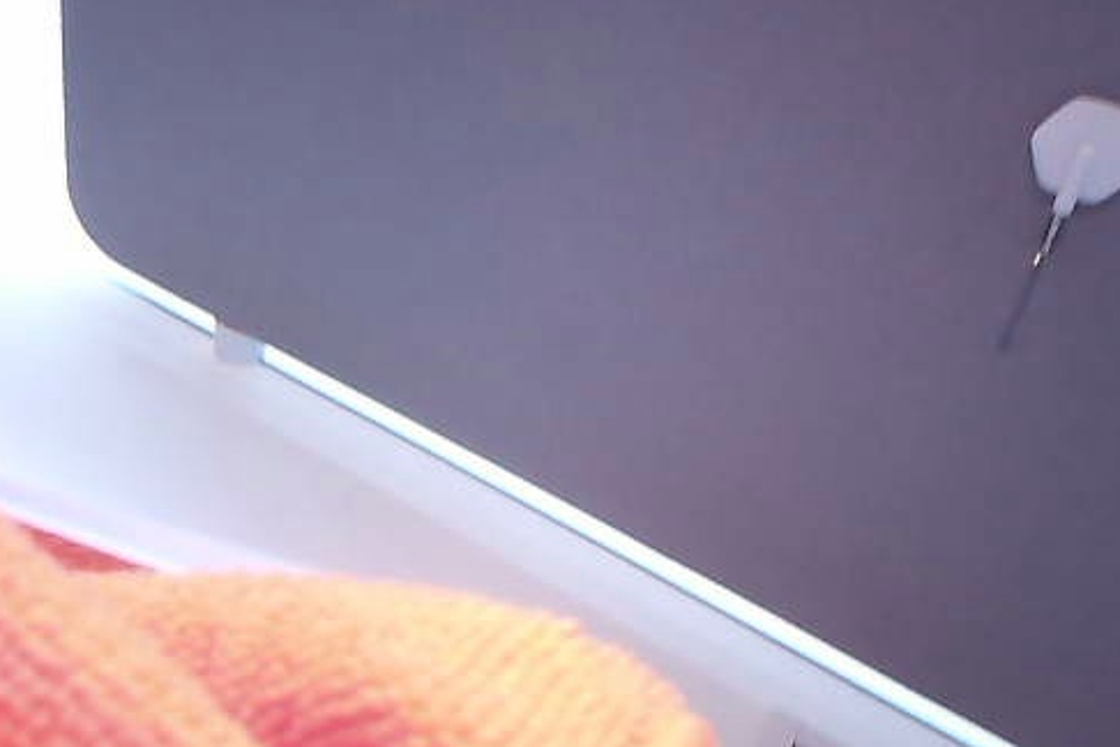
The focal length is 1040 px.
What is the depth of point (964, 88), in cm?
31.8
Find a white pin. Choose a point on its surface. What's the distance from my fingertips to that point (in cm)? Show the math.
Where the fingertips would meet: at (567, 729), depth: about 9.6 cm
White pin: at (1084, 148), depth: about 31.0 cm
Forward = object depth - fingertip depth = 31.0 - 9.6 = 21.4 cm
Right of the fingertips: about 13.2 cm
Down from the fingertips: about -8.8 cm
Distance = sqrt(forward^2 + right^2 + down^2) = sqrt(21.4^2 + 13.2^2 + (-8.8)^2) = 26.6 cm
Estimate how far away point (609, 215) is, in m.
0.387
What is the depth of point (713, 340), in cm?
39.0
